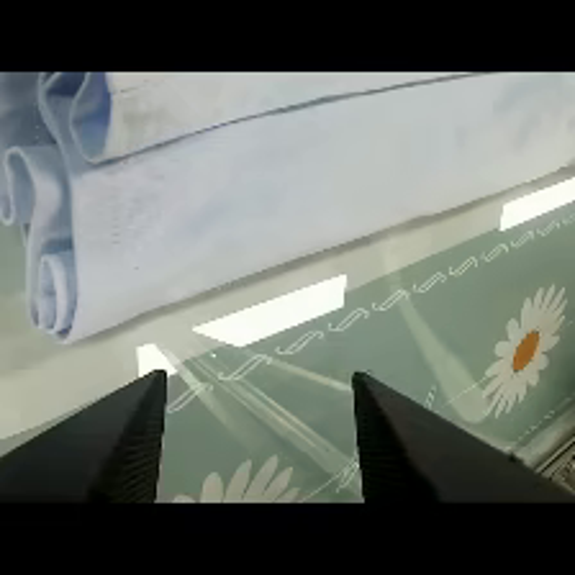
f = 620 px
Measured from the camera, the point at (304, 111) is 0.25 meters away.
The segment joining the point at (304, 111) and the point at (293, 309) has a length of 0.09 meters.
The depth gap between the point at (275, 147) and the farther point at (293, 309) is 0.05 meters.
The camera sees the point at (291, 214) at a depth of 0.27 meters.
